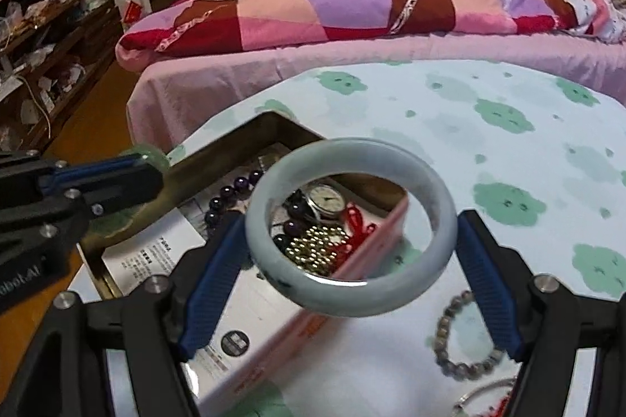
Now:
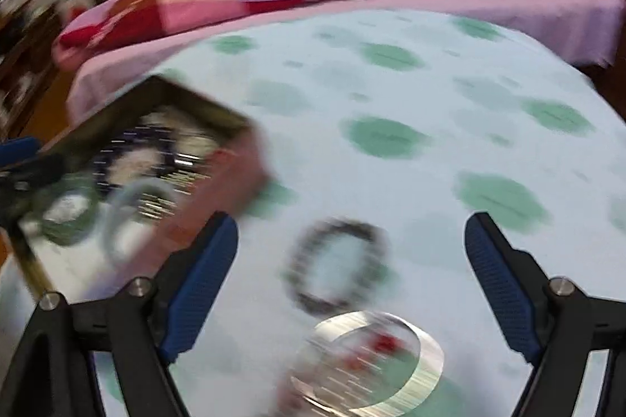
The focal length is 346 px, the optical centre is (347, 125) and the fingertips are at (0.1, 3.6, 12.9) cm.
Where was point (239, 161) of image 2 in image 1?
[387, 228]
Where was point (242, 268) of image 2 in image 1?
[394, 336]
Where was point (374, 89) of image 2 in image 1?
[492, 151]
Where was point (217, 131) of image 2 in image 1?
[342, 184]
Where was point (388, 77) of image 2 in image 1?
[503, 139]
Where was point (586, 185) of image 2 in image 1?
out of view
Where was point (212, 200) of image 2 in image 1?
[362, 268]
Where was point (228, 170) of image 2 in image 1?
[376, 236]
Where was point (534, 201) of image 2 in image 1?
out of view
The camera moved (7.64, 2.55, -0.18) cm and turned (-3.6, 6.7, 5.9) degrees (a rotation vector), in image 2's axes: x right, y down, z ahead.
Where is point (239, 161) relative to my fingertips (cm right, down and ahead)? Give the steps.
In image 1: (387, 228)
Lens distortion: small
With the camera's turn undone = (387, 228) rotated by (3.6, -6.7, -5.9) degrees = (355, 202)
Parallax in x = 355 - 239 = 116 px
Pixels from centre = 355 - 347 = 8 px
Depth = (focal length · move right - pixels from centre · move ahead) / parallax = (346 · 7.64 - 8 · (-0.18)) / 116 = (2643.44 - (-1.44)) / 116 = 2644.88 / 116 = 22.8 cm
Right of the camera ≈ -7.4 cm
Down from the camera ≈ 2.5 cm
Offset = (right, down, depth) - fingertips = (-7.4, 2.5, 22.8) - (0.1, 3.6, 12.9) = (-7.5, -1.1, 9.9) cm
Between the fingers? no
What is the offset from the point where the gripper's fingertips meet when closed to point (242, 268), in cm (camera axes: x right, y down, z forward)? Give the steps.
In image 1: (394, 336)
Lens distortion: too large to triangulate
Depth by eye ≈ 19.7 cm
Right of the camera ≈ -6.6 cm
Down from the camera ≈ 9.0 cm
Offset = (right, down, depth) - fingertips = (-6.6, 9.0, 19.7) - (0.1, 3.6, 12.9) = (-6.7, 5.4, 6.8) cm
Between the fingers? no
